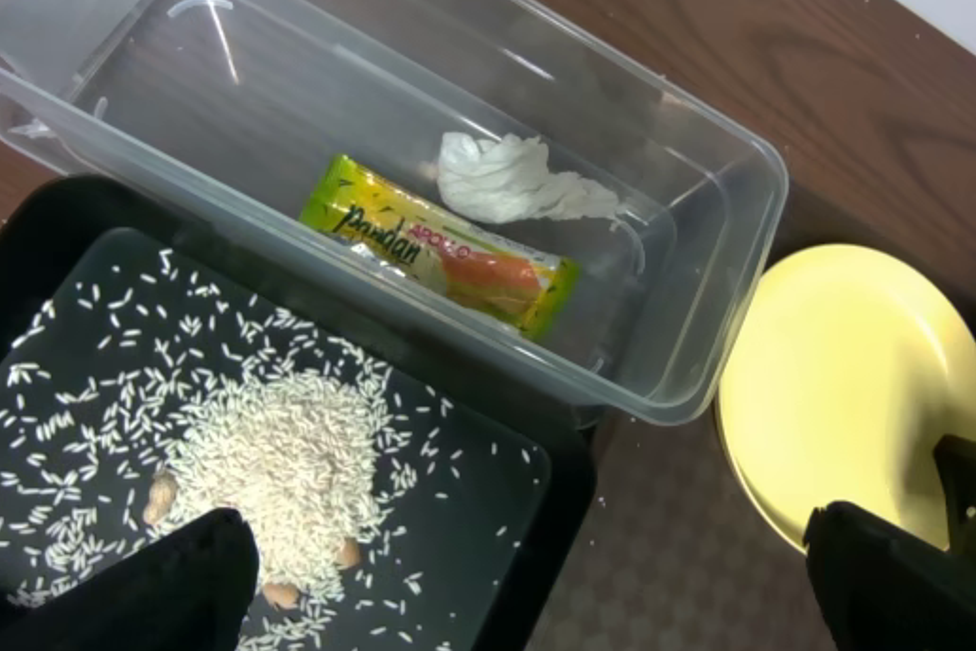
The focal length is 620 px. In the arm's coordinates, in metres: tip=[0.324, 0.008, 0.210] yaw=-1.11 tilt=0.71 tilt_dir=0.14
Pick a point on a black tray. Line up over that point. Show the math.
Black tray: pixel (87, 233)
Going straight down, the gripper lands at: (409, 479)
Gap right in the picture ≈ -0.152 m
Gap up in the picture ≈ 0.109 m
Picture right, in the arm's axes = (cos(yaw), sin(yaw)) = (cos(-1.11), sin(-1.11)) = (0.445, -0.896)
Picture up, in the arm's axes = (-sin(yaw), cos(yaw)) = (0.896, 0.445)
Move = gap right × picture right + gap up × picture up = -0.152 × (0.445, -0.896) + 0.109 × (0.896, 0.445) = (0.030, 0.185) m
Goal = tip + move = (0.324, 0.008) + (0.030, 0.185) = (0.354, 0.193) m
Length of the move = √(0.030² + 0.185²) = 0.187 m
Lined up already (within 0.02 m)? 0.187 ≥ 0.02, so no
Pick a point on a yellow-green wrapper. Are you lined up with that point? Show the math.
Yellow-green wrapper: pixel (507, 281)
Going straight down, the gripper lands at: (409, 479)
Gap right in the picture ≈ 0.043 m
Gap up in the picture ≈ 0.097 m
Picture right, in the arm's axes = (cos(yaw), sin(yaw)) = (cos(-1.11), sin(-1.11)) = (0.445, -0.896)
Picture up, in the arm's axes = (-sin(yaw), cos(yaw)) = (0.896, 0.445)
Move = gap right × picture right + gap up × picture up = 0.043 × (0.445, -0.896) + 0.097 × (0.896, 0.445) = (0.106, 0.005) m
Goal = tip + move = (0.324, 0.008) + (0.106, 0.005) = (0.430, 0.013) m
Length of the move = √(0.106² + 0.005²) = 0.106 m
Lined up (within 0.02 m)? 0.106 ≥ 0.02, so no
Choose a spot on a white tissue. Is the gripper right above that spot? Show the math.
White tissue: pixel (498, 186)
Going straight down, the gripper lands at: (409, 479)
Gap right in the picture ≈ 0.034 m
Gap up in the picture ≈ 0.141 m
Picture right, in the arm's axes = (cos(yaw), sin(yaw)) = (cos(-1.11), sin(-1.11)) = (0.445, -0.896)
Picture up, in the arm's axes = (-sin(yaw), cos(yaw)) = (0.896, 0.445)
Move = gap right × picture right + gap up × picture up = 0.034 × (0.445, -0.896) + 0.141 × (0.896, 0.445) = (0.141, 0.032) m
Goal = tip + move = (0.324, 0.008) + (0.141, 0.032) = (0.465, 0.040) m
Length of the move = √(0.141² + 0.032²) = 0.145 m
Lined up (within 0.02 m)? 0.145 ≥ 0.02, so no
